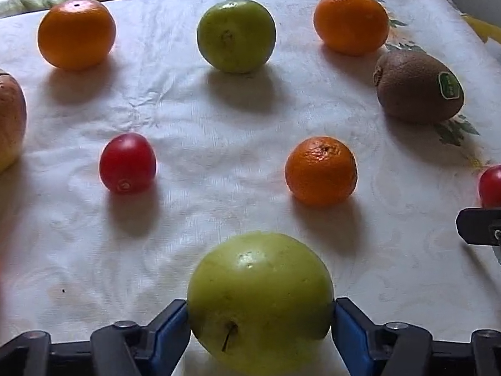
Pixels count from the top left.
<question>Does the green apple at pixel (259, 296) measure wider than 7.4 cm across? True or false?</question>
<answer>false</answer>
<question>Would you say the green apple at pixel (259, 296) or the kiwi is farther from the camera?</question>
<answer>My answer is the kiwi.</answer>
